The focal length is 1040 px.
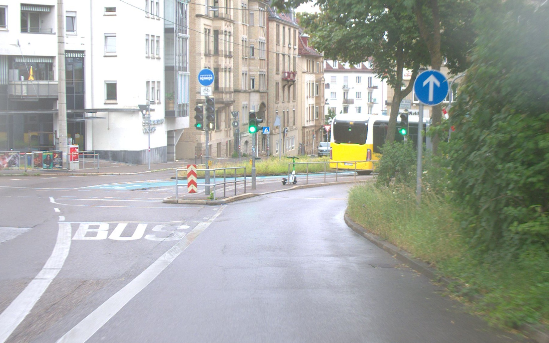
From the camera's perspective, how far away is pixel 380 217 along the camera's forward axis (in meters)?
20.3

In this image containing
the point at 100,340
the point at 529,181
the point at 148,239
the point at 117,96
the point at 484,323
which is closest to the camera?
the point at 100,340

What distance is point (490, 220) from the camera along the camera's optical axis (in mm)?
13309

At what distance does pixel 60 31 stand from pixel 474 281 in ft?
196

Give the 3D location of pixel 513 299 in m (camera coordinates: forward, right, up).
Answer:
(9.79, 2.24, -1.19)

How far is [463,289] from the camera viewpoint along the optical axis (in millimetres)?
11578

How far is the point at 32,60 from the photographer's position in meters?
66.3

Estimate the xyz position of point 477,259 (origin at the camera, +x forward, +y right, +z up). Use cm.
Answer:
(1272, 248, -107)

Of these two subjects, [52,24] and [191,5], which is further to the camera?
[191,5]

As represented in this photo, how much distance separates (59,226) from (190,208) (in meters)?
6.55

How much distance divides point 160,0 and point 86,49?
6.83m

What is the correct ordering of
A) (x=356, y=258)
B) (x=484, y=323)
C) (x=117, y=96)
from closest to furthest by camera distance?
(x=484, y=323) < (x=356, y=258) < (x=117, y=96)

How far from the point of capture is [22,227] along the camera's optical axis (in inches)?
847

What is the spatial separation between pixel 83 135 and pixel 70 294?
60.0 meters

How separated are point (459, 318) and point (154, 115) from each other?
63057 millimetres

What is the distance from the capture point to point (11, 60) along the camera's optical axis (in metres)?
66.1

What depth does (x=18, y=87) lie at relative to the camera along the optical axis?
218 ft

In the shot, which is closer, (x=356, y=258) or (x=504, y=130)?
(x=504, y=130)

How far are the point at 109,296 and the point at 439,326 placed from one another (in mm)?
3846

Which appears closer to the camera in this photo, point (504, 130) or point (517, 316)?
point (517, 316)

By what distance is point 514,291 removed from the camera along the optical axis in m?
10.1

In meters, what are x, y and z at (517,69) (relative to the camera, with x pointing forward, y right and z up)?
(10.92, 2.55, 1.06)

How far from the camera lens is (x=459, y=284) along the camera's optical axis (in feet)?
38.3
